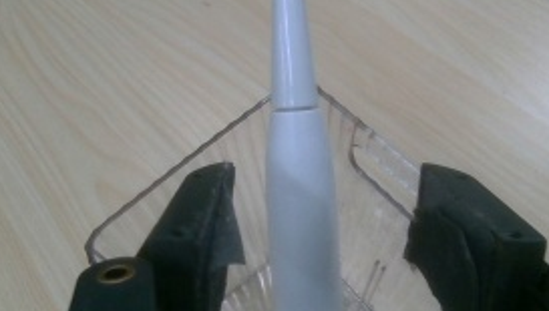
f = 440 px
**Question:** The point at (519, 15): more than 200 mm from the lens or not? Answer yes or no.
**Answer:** yes

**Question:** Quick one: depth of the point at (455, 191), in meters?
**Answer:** 0.085 m

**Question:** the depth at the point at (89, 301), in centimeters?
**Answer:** 6.1 cm

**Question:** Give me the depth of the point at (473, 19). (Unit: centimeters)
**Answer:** 33.9 cm

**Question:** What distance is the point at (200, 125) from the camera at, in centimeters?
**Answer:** 29.4 cm

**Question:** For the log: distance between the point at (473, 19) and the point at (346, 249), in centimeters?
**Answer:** 23.7 cm

